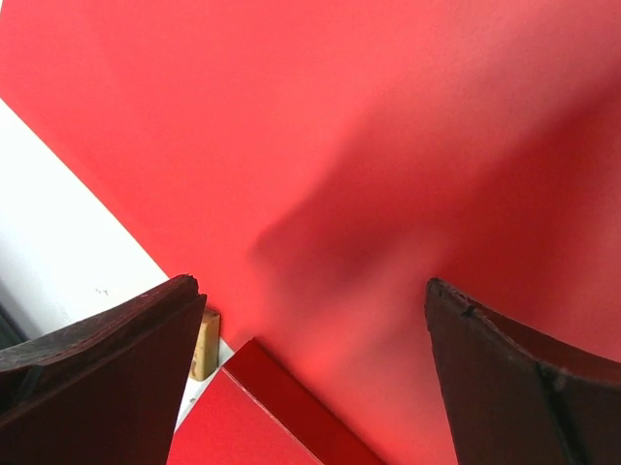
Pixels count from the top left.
Point [50, 328] lies at roughly 0.257 m from the camera.
Point [83, 43] lies at roughly 0.190 m from the camera.
Point [473, 356] lies at roughly 0.098 m from the camera.
Point [194, 119] lies at roughly 0.175 m from the camera.
Point [160, 192] lies at roughly 0.192 m from the camera.
Point [491, 218] lies at roughly 0.135 m from the camera.
The camera depth at point [114, 156] is 0.199 m.
